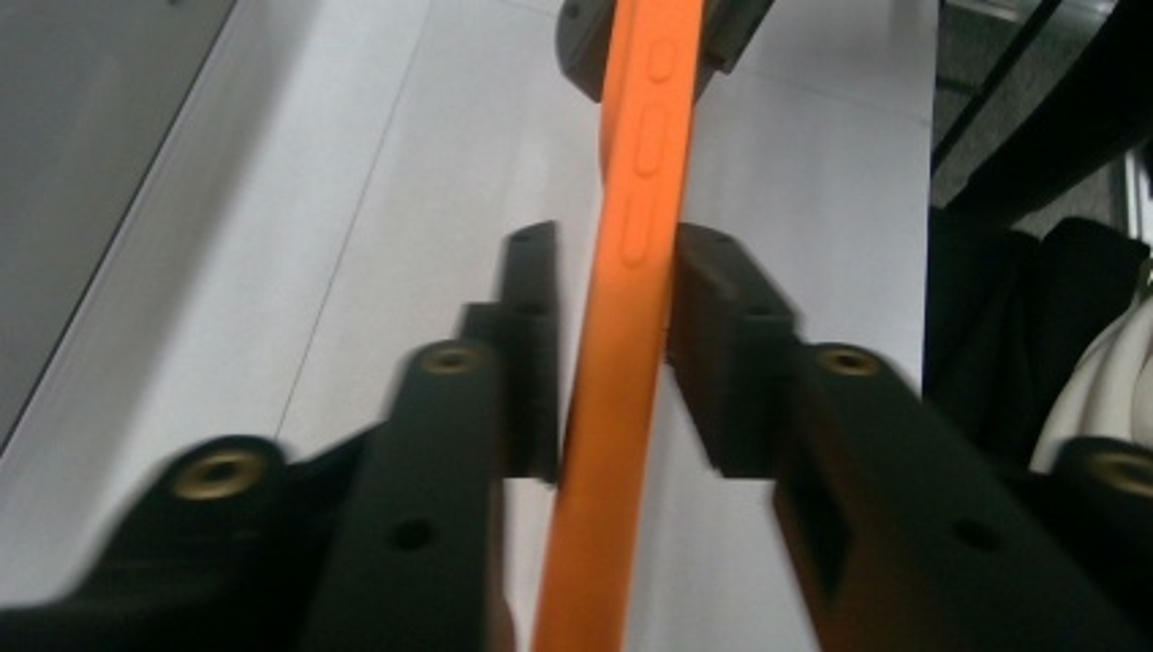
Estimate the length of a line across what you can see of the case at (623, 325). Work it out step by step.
Real size ≈ 1.3 cm
Opposite edges: (582, 321), (666, 331)
Size in the image = √((666 - 582)² + (331 - 321)²) = 85 px
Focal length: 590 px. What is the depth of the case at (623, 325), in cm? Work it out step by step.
Distance = focal length × real size / size in the image = 590 × 1.3 / 85 = 9.0 cm
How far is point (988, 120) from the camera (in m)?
1.098
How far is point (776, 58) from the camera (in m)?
0.236
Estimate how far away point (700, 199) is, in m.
0.215
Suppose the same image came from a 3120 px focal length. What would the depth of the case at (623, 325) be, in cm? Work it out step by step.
Distance = focal length × real size / size in the image = 3120 × 1.3 / 85 = 47.7 cm
